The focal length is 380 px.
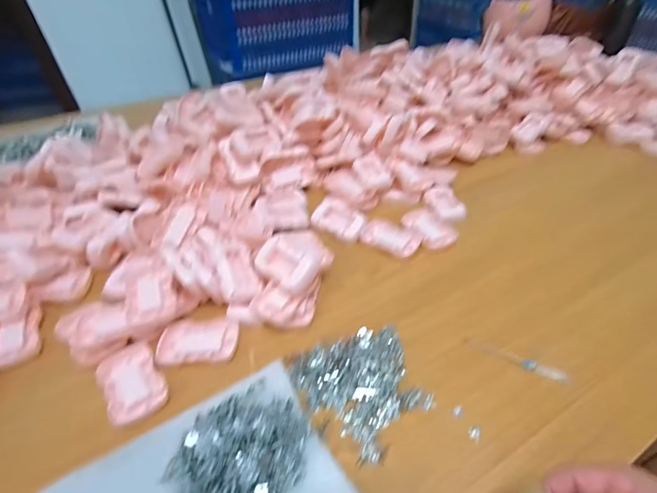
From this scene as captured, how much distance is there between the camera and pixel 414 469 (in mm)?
353

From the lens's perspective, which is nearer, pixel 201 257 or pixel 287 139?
pixel 201 257

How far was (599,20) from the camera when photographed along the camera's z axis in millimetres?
1096

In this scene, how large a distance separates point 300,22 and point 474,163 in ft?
7.125

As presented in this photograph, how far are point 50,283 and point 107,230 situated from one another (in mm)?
100

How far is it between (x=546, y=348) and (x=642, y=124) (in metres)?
0.712

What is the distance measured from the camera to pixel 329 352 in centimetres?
44.0

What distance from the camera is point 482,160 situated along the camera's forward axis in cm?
76.4

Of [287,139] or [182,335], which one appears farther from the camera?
[287,139]

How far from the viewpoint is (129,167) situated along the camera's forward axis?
69.8 centimetres

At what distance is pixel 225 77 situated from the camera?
262.3cm

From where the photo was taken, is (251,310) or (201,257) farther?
(201,257)

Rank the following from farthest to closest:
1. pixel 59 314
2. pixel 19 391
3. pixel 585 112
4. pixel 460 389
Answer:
pixel 585 112, pixel 59 314, pixel 19 391, pixel 460 389

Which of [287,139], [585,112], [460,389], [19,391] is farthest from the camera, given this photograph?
[585,112]

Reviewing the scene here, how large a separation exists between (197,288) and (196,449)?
0.639 ft

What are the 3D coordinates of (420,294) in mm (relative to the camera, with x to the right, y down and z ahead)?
(126, 64, 505)

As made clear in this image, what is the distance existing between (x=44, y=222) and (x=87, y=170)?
100mm

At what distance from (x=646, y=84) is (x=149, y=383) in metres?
1.157

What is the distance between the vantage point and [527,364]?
41.4 cm

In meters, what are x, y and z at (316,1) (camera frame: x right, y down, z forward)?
(-0.061, -1.543, 2.407)

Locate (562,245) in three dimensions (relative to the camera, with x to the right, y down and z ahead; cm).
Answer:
(32.3, -0.2, 49.7)

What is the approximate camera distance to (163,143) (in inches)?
26.90

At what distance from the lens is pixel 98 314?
0.483m
